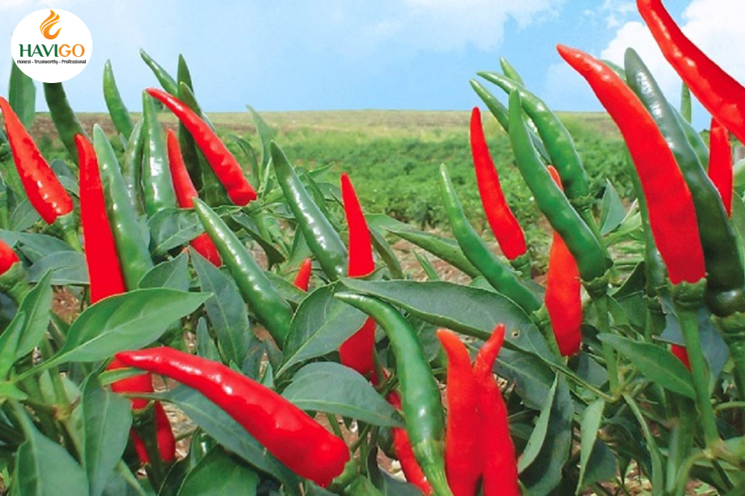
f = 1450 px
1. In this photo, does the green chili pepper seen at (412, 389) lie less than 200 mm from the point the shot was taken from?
nope
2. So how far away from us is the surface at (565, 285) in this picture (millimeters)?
461
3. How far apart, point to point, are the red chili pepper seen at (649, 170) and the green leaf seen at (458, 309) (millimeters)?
68
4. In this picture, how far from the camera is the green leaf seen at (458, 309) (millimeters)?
423
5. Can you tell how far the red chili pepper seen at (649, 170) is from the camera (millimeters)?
404
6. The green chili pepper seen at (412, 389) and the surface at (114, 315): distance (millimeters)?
90
